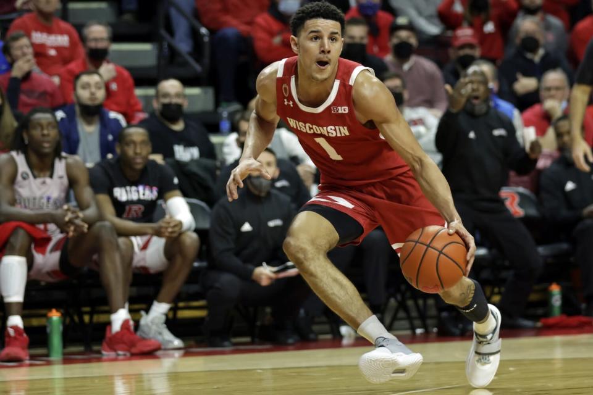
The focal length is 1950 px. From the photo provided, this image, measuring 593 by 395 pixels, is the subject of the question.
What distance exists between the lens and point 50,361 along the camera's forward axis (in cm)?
1281

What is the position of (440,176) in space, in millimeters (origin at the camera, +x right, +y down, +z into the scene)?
(636, -91, 8594)

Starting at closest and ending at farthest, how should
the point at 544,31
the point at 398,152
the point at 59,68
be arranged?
the point at 398,152 → the point at 59,68 → the point at 544,31

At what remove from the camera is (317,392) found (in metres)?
8.41

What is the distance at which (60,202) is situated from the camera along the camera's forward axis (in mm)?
14375

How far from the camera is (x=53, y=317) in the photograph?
44.7 feet

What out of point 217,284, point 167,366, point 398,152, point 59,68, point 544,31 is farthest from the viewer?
point 544,31

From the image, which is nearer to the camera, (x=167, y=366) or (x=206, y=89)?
(x=167, y=366)

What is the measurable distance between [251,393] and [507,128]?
814 cm

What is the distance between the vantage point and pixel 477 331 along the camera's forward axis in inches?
375

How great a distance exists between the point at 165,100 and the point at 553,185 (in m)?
3.55

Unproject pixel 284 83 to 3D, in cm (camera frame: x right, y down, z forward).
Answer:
(-6, -54, 916)

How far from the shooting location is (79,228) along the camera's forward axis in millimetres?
13492

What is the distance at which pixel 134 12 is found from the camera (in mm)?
21141

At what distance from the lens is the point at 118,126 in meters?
16.3

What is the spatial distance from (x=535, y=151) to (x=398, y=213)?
6.27 meters

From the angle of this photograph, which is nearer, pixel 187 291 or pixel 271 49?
pixel 187 291

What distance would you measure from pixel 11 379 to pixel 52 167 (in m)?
4.25

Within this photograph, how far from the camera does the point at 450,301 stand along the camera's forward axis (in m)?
9.08

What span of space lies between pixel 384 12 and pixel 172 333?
7640 millimetres

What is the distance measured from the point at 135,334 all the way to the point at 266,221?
172cm

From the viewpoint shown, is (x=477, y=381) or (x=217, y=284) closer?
(x=477, y=381)

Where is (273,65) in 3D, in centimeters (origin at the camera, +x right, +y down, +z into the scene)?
(-11, -64, 945)
